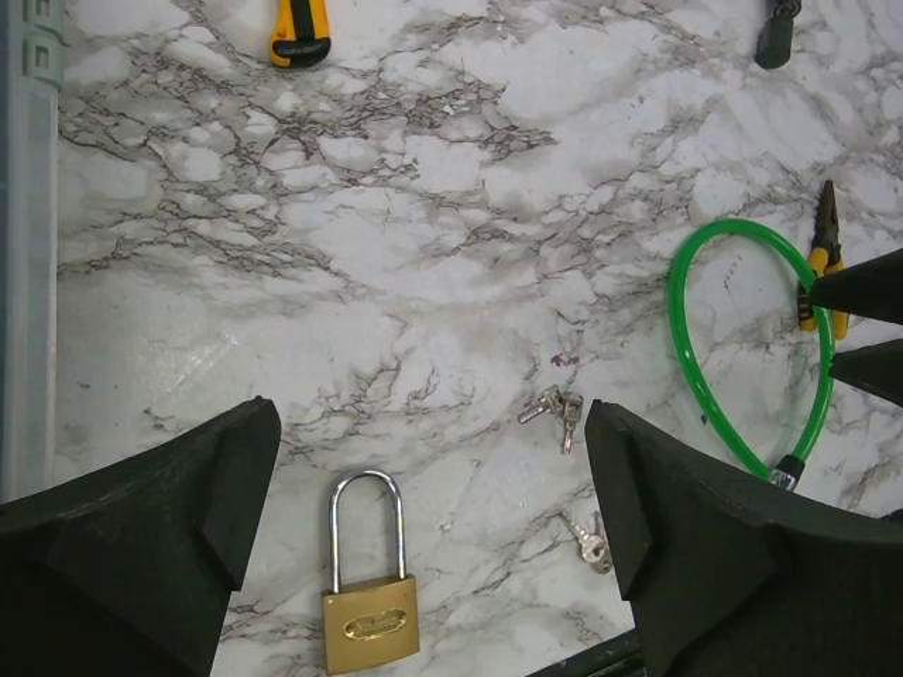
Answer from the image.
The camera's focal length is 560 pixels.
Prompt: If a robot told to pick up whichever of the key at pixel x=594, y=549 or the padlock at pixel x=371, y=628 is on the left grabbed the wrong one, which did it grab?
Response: the key

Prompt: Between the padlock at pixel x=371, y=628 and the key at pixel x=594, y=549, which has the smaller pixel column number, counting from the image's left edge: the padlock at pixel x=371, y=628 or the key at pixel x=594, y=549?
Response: the padlock

